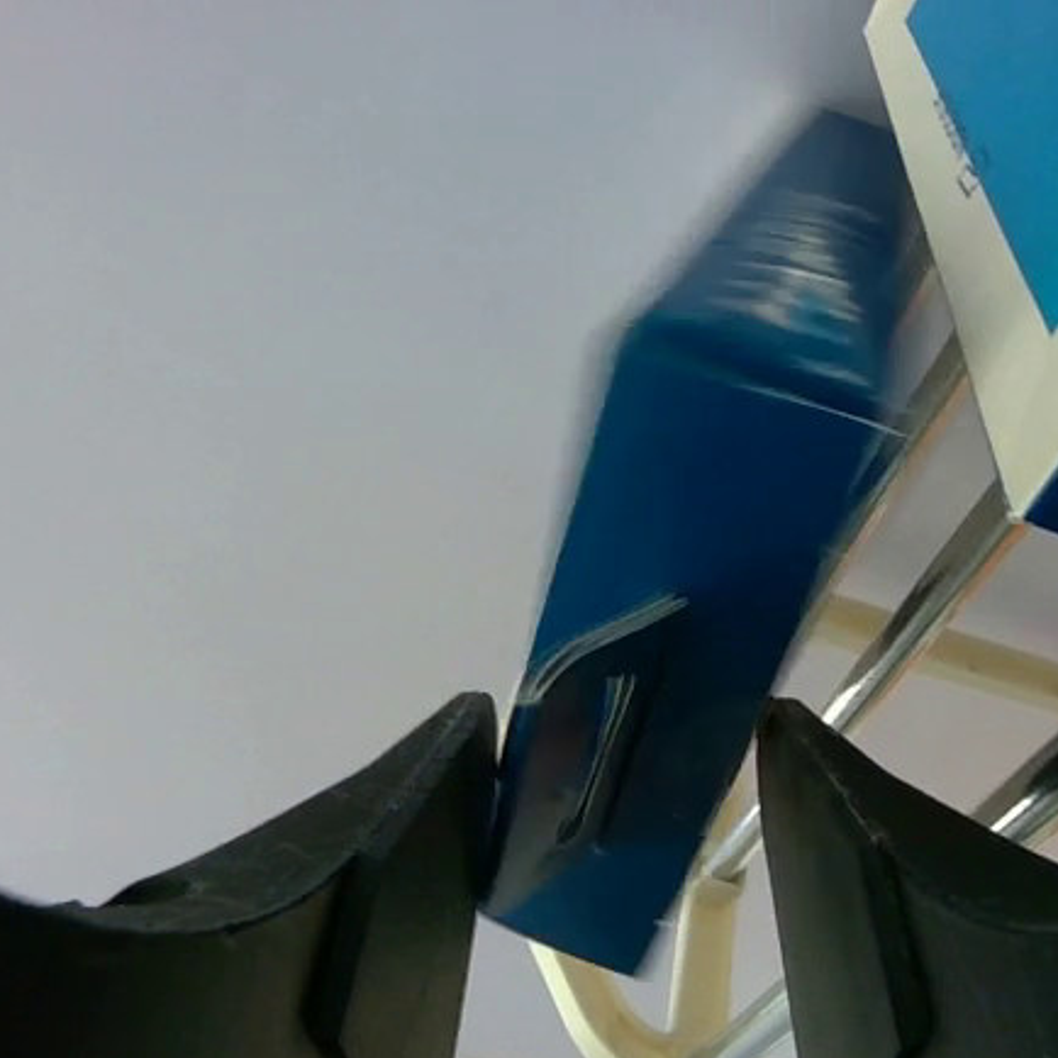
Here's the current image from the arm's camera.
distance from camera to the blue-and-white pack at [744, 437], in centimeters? About 11.0 centimeters from the camera.
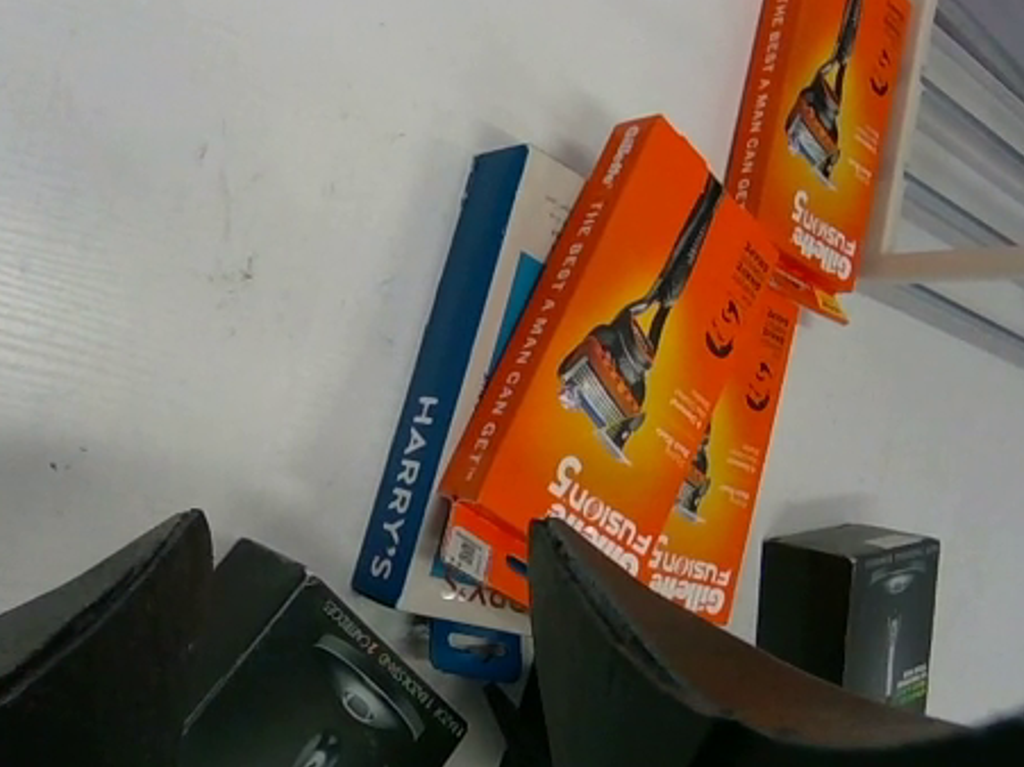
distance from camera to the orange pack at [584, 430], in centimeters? About 34.5 centimeters from the camera.
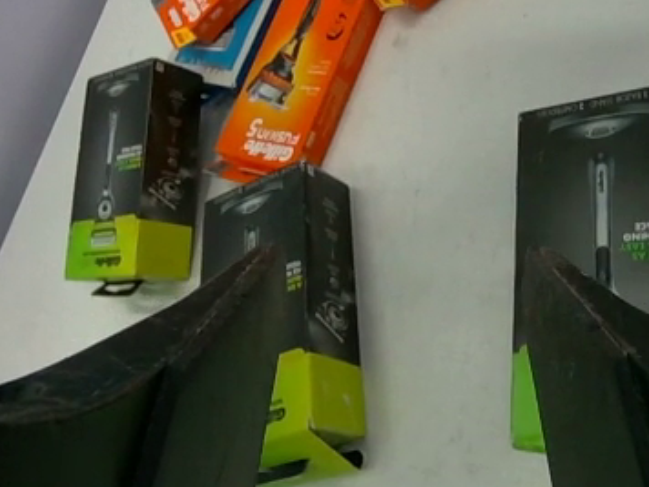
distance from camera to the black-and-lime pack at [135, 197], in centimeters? About 57.3 centimeters from the camera.
